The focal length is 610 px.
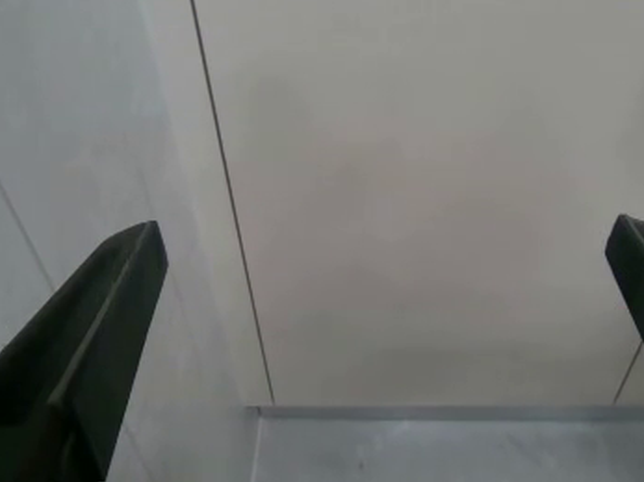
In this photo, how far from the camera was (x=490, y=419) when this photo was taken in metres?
0.73

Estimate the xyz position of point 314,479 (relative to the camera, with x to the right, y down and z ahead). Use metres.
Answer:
(-0.008, 0.283, 0.701)

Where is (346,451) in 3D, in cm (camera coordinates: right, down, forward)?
(3.0, 25.7, 72.1)

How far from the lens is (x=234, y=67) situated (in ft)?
1.51

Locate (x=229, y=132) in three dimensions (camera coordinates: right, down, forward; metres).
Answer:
(-0.075, -0.088, 0.498)

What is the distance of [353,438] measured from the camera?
73.0 cm

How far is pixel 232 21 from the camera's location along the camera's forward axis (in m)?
0.44

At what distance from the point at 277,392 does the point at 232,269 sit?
0.21m

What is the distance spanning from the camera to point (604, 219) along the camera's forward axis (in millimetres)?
517

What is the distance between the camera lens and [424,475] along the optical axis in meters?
0.69

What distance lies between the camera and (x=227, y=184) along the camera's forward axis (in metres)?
0.53

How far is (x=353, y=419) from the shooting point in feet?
2.46

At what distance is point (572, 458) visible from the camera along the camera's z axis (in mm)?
700
